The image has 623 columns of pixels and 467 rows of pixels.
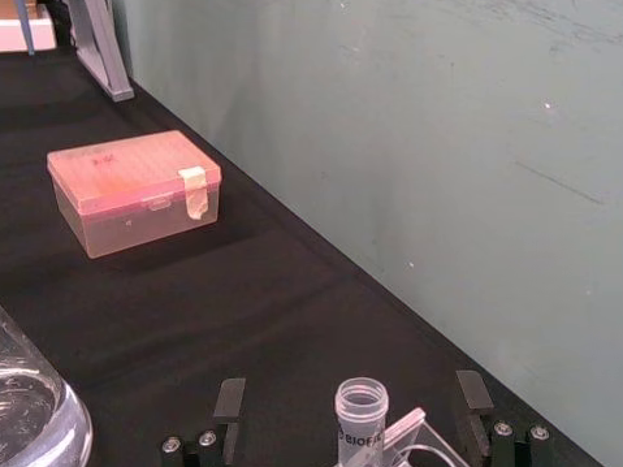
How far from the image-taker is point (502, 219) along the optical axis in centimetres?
70.6

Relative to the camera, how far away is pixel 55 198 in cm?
45.7

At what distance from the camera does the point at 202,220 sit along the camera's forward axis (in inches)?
17.25

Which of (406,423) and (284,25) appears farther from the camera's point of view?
(284,25)

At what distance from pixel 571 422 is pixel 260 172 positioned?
783mm

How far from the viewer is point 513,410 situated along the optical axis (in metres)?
0.324

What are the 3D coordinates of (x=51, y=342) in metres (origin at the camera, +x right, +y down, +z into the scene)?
(-0.167, 0.070, 0.337)

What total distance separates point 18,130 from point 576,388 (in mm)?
767

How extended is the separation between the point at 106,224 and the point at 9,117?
0.284m

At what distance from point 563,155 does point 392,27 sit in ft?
1.042

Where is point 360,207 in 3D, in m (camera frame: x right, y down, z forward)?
(0.091, -0.048, 0.940)

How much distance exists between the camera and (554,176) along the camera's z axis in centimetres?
62.6

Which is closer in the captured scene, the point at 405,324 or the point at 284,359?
the point at 284,359

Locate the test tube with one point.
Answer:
(360,418)

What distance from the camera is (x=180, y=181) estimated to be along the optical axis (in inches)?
15.95

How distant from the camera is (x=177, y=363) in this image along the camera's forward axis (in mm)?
331

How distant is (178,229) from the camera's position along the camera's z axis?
16.91 inches

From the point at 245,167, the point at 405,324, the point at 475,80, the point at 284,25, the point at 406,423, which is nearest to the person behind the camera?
the point at 406,423
